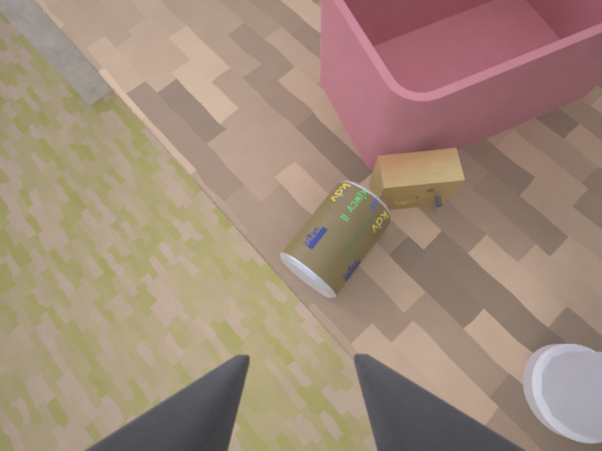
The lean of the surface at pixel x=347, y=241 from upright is 66°.
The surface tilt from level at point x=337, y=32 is 90°.
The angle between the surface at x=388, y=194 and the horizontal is 89°.
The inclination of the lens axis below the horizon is 72°.
